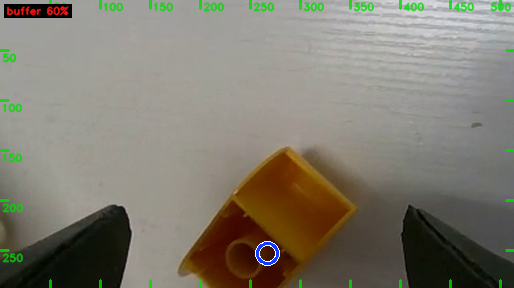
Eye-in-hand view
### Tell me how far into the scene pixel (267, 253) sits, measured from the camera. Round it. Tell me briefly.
About 0.17 m.

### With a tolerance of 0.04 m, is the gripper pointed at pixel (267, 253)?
Yep

